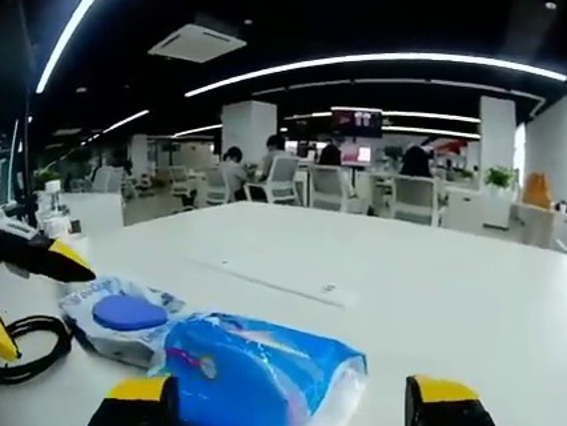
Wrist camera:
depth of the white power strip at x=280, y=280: 0.41m.
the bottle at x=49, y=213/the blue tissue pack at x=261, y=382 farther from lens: The bottle.
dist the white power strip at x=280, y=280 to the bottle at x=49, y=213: 0.42m.
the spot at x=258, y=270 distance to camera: 0.45m.
